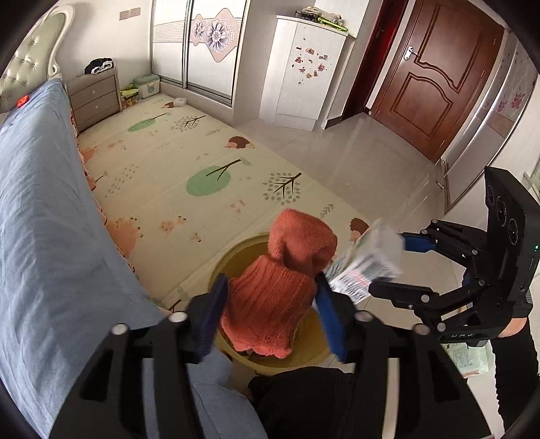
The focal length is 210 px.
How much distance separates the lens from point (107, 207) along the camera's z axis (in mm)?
665

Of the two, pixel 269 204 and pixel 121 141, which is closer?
pixel 269 204

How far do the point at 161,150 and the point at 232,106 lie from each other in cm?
47.7

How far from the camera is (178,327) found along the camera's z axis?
6.8cm

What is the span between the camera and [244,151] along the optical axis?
100.4 cm

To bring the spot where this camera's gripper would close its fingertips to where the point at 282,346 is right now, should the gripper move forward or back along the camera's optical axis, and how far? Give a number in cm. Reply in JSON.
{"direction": "back", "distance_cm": 2.6}

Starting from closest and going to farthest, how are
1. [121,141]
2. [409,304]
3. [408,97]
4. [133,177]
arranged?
[409,304]
[133,177]
[121,141]
[408,97]

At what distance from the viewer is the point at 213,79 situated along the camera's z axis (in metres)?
1.032

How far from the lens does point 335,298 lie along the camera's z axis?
9.2 centimetres

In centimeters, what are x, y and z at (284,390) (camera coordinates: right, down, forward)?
(1.6, 19.6, 19.0)

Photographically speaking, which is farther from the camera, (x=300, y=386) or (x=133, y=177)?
(x=133, y=177)

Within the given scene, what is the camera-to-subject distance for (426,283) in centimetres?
79.0

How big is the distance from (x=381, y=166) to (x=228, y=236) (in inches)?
44.90

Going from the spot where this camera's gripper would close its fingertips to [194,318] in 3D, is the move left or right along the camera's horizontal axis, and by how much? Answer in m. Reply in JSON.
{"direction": "left", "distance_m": 0.032}

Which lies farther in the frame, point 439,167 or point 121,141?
point 439,167

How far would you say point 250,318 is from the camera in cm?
9.7

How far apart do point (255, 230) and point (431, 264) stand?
94.6 centimetres

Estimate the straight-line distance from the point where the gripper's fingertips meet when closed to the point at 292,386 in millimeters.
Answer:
170

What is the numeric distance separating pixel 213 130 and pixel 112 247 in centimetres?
95.2

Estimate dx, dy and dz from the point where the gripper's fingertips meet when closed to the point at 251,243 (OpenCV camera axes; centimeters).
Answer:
(-4.0, 0.2, 29.6)

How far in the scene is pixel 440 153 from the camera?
1.553 m

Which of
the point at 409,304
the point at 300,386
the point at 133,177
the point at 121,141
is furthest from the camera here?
the point at 121,141

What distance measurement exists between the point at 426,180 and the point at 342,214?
1134mm

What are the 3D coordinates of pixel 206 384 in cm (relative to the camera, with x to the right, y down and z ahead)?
(-6.6, 16.1, 15.8)

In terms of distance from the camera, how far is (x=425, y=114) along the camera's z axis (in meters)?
1.425

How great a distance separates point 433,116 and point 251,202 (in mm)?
2047

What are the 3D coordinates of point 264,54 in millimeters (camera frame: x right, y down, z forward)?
(-37, -972, 875)
